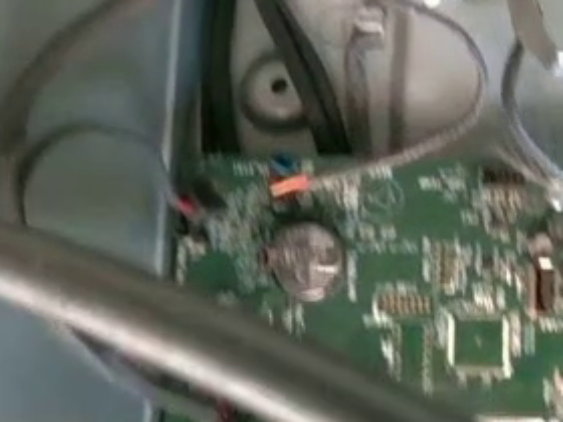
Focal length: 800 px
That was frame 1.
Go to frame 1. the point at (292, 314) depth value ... 23.0 cm
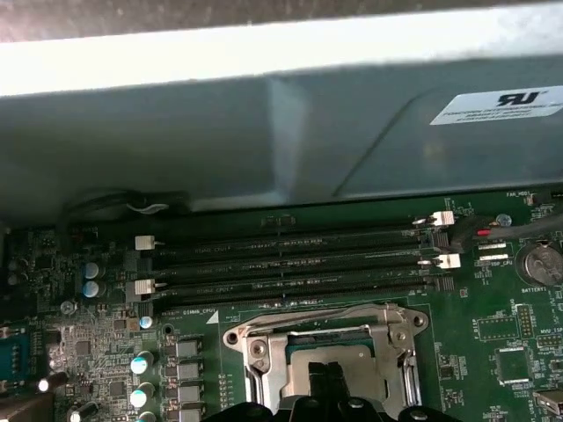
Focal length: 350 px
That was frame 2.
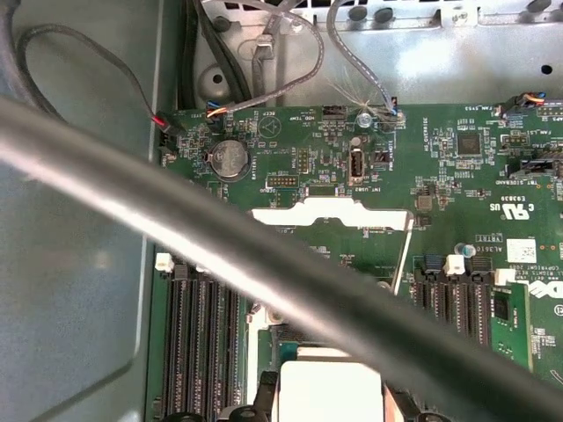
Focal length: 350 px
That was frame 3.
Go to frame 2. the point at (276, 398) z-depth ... 16.4 cm
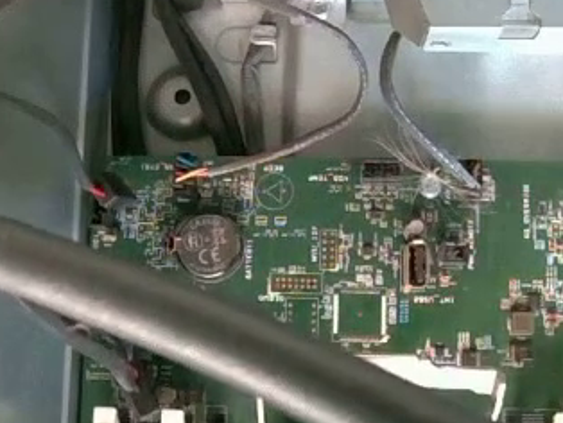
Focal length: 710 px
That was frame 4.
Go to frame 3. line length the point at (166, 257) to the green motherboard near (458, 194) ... 14.7 cm
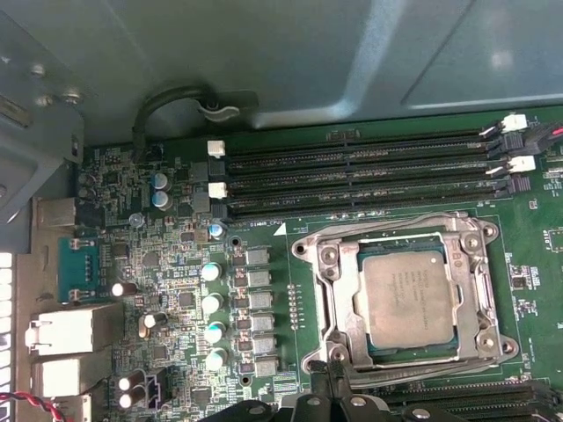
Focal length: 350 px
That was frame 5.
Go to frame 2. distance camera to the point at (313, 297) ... 17.5 cm
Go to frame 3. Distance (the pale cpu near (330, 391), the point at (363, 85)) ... 15.8 cm
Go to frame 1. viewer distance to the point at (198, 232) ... 23.4 cm
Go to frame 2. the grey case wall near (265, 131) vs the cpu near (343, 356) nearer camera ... The grey case wall
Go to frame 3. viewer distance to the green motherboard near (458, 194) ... 17.3 cm
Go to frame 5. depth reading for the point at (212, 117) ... 16.3 cm
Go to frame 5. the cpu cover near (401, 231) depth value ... 17.1 cm
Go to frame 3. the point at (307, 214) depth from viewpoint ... 17.9 cm
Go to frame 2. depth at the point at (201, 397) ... 16.7 cm
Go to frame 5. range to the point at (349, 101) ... 16.6 cm
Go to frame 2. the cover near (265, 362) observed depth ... 16.6 cm
